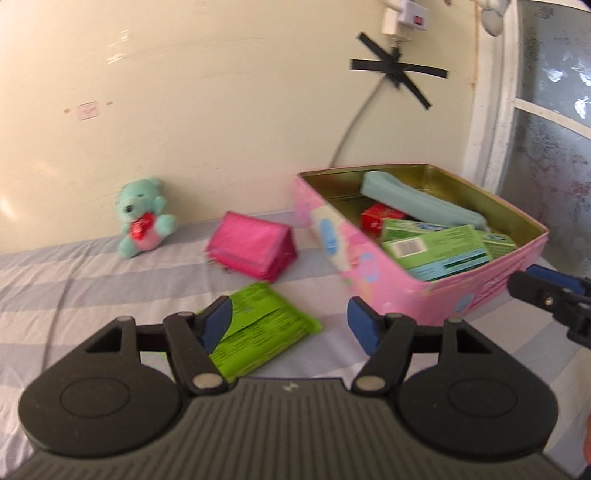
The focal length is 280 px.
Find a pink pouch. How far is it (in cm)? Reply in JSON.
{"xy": [255, 247], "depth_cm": 31.5}
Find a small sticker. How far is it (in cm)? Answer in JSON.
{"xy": [87, 110], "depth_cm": 29.4}
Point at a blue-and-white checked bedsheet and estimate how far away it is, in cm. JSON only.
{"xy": [58, 294], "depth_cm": 27.0}
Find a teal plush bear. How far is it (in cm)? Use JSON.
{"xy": [140, 202], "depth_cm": 33.6}
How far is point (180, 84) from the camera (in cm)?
32.6
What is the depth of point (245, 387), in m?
0.055
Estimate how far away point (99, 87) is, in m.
0.283
